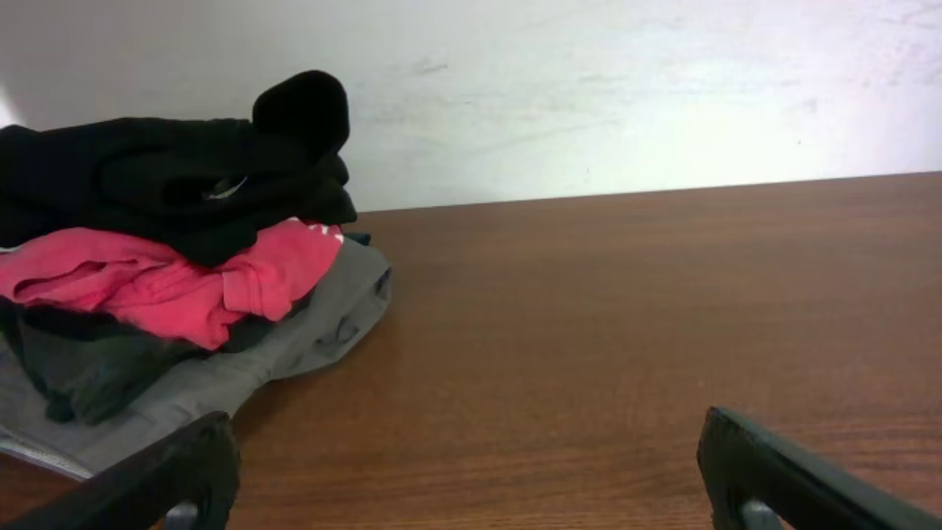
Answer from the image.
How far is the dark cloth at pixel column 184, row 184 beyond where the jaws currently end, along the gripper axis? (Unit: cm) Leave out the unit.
22.6
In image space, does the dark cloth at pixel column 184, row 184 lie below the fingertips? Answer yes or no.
no
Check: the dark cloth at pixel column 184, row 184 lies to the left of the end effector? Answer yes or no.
yes
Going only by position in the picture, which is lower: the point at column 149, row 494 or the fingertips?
the point at column 149, row 494
